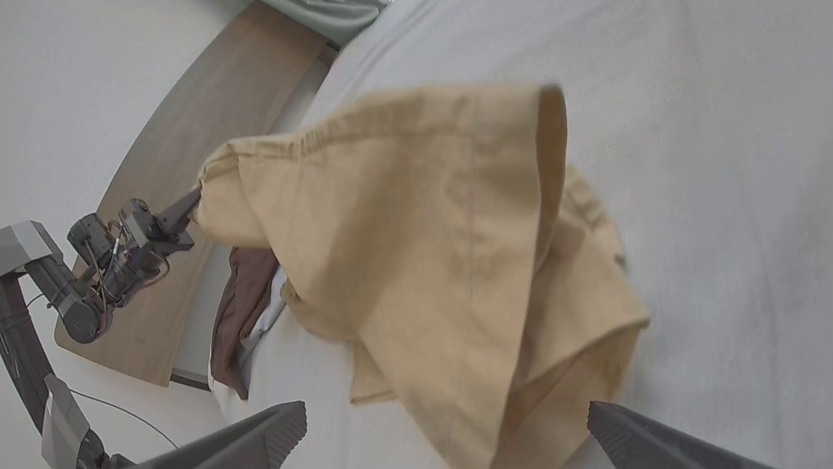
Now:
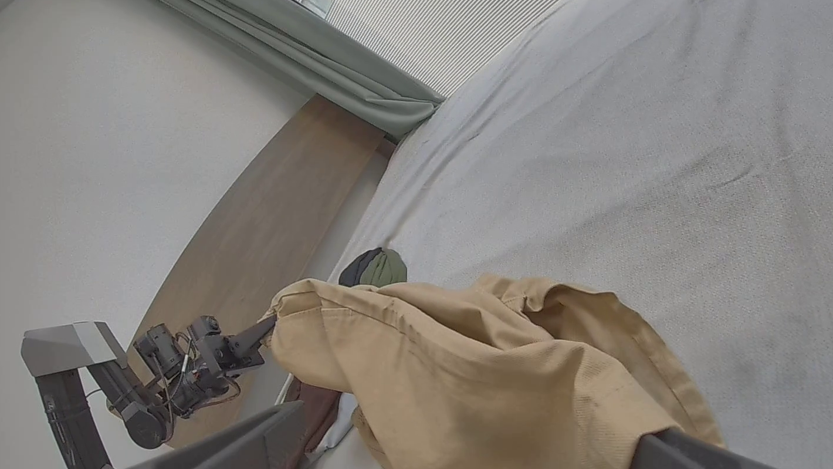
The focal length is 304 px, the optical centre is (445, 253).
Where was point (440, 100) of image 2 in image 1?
[385, 4]
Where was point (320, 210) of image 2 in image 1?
[257, 118]
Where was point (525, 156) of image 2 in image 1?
[453, 32]
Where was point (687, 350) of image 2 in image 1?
[576, 146]
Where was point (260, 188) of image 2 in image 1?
[195, 97]
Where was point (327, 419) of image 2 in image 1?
[261, 302]
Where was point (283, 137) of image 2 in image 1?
[218, 45]
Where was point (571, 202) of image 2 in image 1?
[486, 56]
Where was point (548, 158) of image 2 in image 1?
[473, 29]
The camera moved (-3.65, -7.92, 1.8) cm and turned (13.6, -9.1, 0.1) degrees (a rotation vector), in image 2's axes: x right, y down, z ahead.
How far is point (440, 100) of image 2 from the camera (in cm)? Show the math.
In image 1: (385, 4)
Lens distortion: too large to triangulate
Estimated depth: about 123.4 cm
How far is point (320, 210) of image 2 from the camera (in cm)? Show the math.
In image 1: (257, 118)
Lens distortion: too large to triangulate
Estimated depth: about 112.3 cm
